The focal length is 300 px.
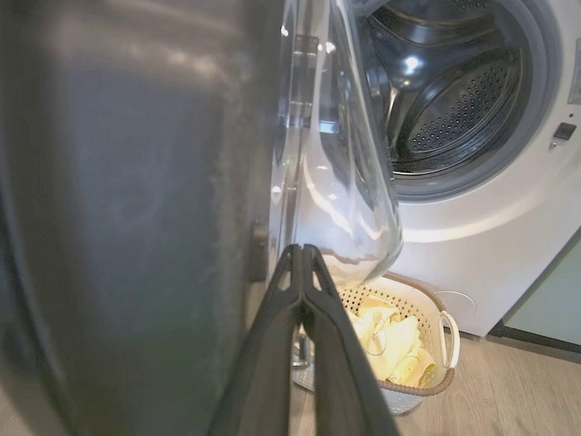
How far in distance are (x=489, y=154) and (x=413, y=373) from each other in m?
0.376

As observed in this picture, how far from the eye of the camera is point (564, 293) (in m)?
0.503

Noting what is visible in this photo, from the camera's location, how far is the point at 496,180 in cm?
44.3

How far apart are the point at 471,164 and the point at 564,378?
0.561 meters

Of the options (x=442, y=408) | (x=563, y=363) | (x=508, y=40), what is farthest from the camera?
(x=563, y=363)

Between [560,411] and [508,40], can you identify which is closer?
[508,40]

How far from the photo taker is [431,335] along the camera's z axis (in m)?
0.528

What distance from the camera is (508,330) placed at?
614 millimetres

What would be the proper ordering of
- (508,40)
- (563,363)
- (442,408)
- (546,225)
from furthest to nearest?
(563,363) > (442,408) > (546,225) > (508,40)

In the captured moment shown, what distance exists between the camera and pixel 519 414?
0.535m

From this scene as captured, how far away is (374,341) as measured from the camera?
0.490 meters

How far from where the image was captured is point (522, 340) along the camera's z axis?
2.092ft

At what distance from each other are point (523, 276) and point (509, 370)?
24.8 centimetres

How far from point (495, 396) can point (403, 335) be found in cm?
27.1

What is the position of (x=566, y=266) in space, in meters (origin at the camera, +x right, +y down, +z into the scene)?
(0.470, 0.083, 0.471)

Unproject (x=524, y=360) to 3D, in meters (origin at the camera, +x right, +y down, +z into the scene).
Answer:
(0.522, 0.320, 0.627)

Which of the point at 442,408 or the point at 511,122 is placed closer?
the point at 511,122

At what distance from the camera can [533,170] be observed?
415 millimetres

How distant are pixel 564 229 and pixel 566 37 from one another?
0.284 m

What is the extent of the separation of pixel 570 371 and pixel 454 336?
42.7cm

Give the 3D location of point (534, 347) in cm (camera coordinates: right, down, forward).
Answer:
(55.1, 29.4, 63.3)

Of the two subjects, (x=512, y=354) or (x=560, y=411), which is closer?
(x=560, y=411)

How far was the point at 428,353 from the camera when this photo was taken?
1.666ft
